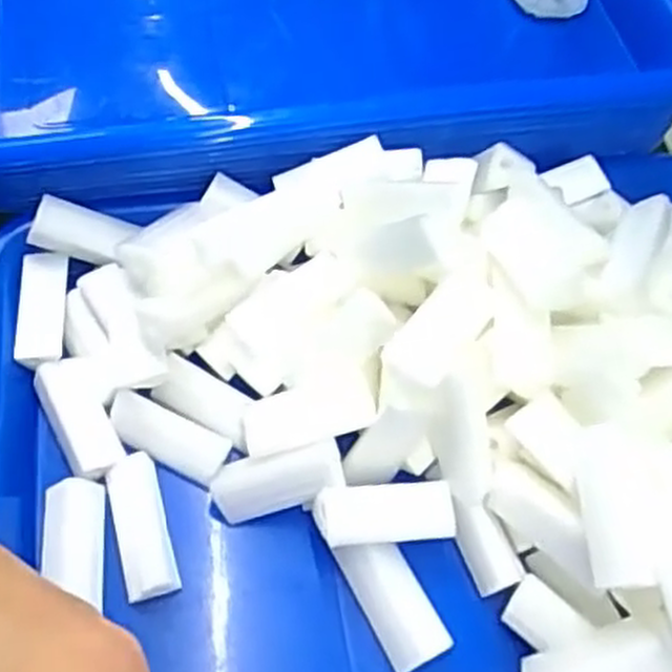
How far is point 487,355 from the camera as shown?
294mm

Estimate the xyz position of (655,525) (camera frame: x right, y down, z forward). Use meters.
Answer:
(0.090, 0.052, 0.258)

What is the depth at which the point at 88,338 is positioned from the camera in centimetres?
32.1

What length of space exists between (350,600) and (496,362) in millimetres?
96

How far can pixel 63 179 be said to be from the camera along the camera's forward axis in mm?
315

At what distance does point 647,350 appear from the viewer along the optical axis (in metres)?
0.29

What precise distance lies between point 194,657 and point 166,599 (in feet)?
0.07

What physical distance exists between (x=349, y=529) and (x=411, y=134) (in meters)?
0.15

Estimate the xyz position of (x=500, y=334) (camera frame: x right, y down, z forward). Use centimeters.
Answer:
(5.6, -0.2, 29.4)

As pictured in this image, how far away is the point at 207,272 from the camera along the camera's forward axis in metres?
0.30

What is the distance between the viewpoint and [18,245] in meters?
0.32

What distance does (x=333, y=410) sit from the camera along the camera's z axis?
298mm

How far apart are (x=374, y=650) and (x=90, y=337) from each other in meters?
0.15

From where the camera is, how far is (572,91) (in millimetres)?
340

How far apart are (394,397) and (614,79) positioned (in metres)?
0.17

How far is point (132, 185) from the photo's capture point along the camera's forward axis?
1.076ft

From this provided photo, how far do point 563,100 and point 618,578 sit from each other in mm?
185

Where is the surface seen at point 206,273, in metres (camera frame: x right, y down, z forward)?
(-0.048, -0.023, 0.298)
